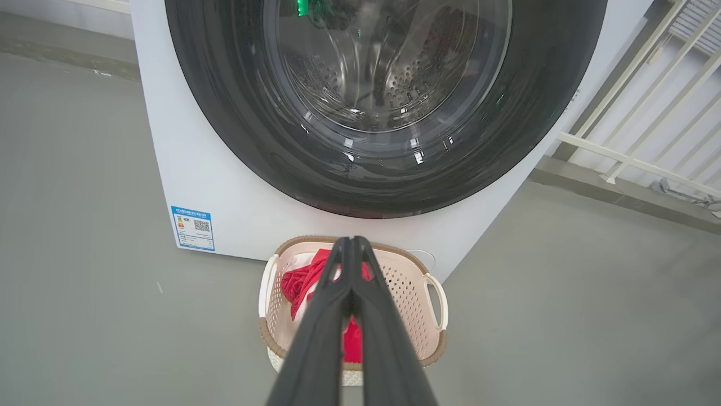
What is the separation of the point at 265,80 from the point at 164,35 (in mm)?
128

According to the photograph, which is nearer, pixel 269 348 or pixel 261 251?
pixel 269 348

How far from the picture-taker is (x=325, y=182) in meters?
0.42

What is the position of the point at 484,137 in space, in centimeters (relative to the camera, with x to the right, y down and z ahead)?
(17.8, -8.1, 38.6)

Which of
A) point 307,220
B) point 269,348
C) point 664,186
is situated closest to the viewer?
point 269,348

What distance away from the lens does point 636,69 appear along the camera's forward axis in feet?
3.65

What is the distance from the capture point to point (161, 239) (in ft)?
1.92

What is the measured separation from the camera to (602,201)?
1.30m

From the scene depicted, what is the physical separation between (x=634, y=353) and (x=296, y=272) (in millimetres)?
864

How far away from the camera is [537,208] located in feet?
3.58

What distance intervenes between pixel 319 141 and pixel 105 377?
468mm

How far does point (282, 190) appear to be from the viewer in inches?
17.03

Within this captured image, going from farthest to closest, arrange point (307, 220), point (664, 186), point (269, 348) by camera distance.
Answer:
point (664, 186) → point (307, 220) → point (269, 348)

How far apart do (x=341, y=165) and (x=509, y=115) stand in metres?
0.24

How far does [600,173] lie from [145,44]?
1854 mm

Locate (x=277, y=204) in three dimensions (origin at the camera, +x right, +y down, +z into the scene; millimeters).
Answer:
(-140, 17, 492)

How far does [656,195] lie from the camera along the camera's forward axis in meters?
1.36

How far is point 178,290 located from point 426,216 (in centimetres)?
48.2

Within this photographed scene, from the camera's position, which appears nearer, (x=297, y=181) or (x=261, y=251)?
(x=297, y=181)

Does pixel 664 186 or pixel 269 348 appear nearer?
pixel 269 348

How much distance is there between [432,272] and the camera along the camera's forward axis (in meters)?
0.61

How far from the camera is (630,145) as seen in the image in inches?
51.23

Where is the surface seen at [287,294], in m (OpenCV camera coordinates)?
(-0.122, 0.173, 0.489)
